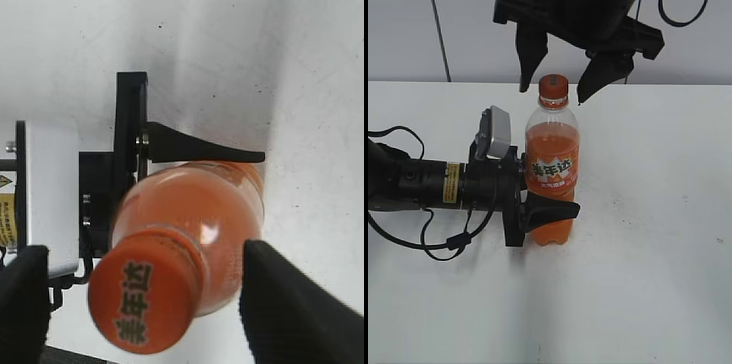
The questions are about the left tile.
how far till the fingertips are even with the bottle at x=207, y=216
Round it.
Around 3 cm forward.
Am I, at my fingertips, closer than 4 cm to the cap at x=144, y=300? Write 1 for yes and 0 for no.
1
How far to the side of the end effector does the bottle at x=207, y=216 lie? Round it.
Close to 2 cm right.
